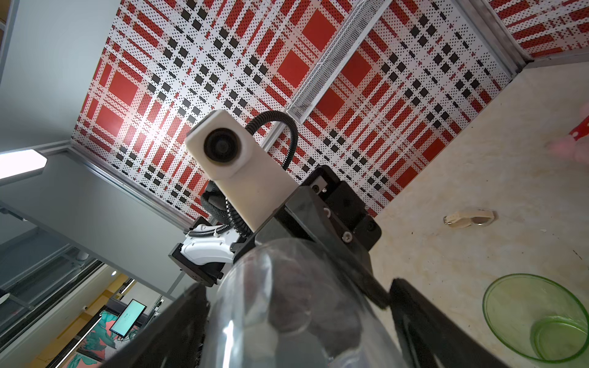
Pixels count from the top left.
> The gripper must shift which way to line up with the green cup, left or right?
right
> Guess how far the green cup is from the lens.
around 281 mm
> What's the end-effector-frame vertical offset between the gripper's line and the green cup?
197 mm down
